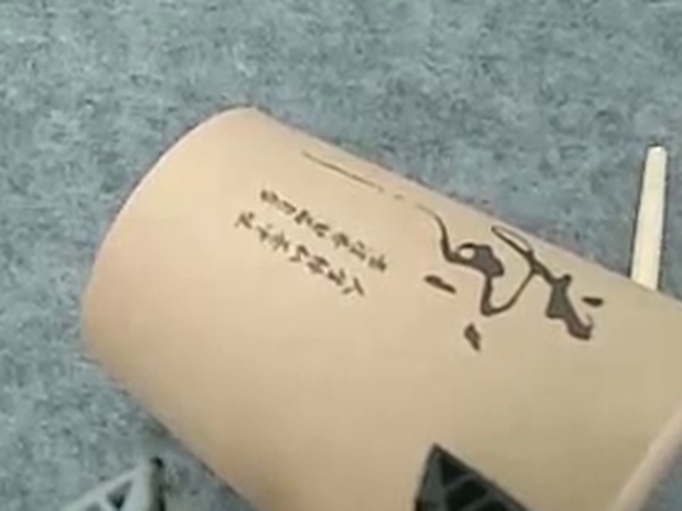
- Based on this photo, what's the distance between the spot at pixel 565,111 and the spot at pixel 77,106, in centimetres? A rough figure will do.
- 11 cm
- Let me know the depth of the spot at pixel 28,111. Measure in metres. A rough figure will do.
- 0.25 m
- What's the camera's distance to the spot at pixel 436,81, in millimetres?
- 265 mm
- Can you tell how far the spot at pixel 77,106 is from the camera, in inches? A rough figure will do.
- 10 in
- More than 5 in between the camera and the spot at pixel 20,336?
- Yes
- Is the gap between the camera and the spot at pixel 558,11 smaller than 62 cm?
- Yes
